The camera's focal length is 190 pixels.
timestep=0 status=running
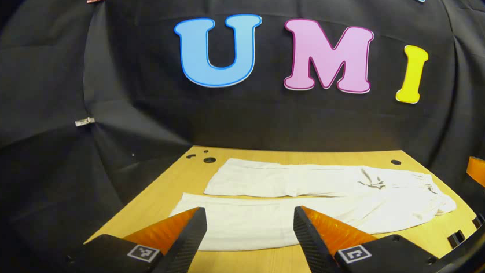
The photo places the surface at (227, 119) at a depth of 764 mm.
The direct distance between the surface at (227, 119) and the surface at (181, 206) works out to 435 mm.
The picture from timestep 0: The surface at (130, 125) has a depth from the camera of 776 mm.
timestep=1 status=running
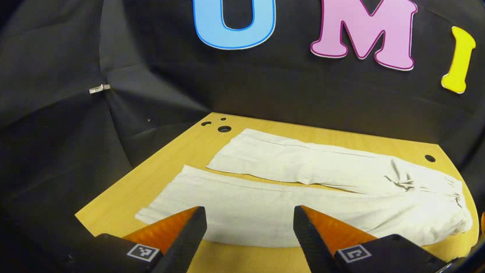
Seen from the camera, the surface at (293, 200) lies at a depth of 386 mm.
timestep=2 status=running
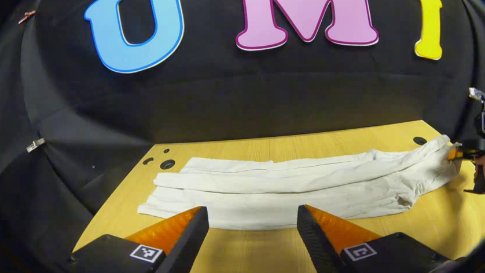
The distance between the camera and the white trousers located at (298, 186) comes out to 390 mm.
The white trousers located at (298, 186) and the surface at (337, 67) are 347 mm apart.
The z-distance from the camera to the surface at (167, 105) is 523 mm.
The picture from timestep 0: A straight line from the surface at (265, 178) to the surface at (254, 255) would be 338 mm long.
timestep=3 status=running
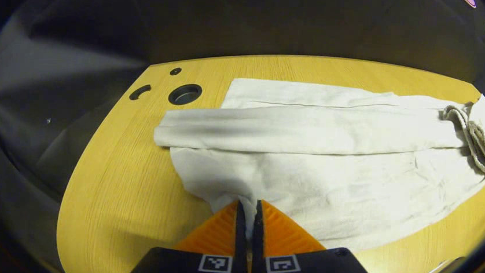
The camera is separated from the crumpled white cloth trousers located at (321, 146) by 163 mm.
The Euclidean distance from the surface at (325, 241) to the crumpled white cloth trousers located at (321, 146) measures 99 mm.
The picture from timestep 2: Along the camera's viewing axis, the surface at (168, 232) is 102 mm out.
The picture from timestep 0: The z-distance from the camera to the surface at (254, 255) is 313 mm.
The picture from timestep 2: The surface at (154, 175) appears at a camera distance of 531 mm.
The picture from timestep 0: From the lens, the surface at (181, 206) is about 476 mm away.
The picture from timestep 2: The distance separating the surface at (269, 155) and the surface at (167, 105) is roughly 350 mm.
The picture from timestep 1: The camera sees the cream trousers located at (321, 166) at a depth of 493 mm.
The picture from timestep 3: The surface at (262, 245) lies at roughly 82 mm from the camera.
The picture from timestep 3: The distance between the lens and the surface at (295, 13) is 223 mm.
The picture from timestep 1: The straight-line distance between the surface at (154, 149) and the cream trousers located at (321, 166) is 764 mm.
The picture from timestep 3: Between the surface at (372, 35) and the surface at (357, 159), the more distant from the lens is the surface at (372, 35).
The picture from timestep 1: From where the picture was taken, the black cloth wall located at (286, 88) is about 609 mm away.
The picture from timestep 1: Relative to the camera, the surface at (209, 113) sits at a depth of 849 mm.
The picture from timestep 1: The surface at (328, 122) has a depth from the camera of 649 mm.
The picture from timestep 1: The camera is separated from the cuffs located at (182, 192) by 420 mm.
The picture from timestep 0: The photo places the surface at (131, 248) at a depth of 71 mm.
